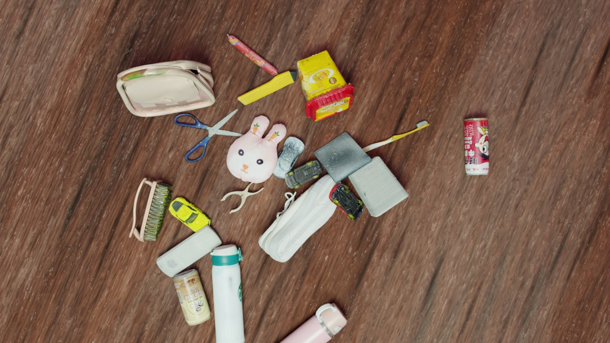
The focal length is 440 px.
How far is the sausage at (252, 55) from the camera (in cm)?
103.2
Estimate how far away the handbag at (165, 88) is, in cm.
91.8
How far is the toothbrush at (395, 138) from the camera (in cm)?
104.6
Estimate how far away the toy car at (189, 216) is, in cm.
102.1
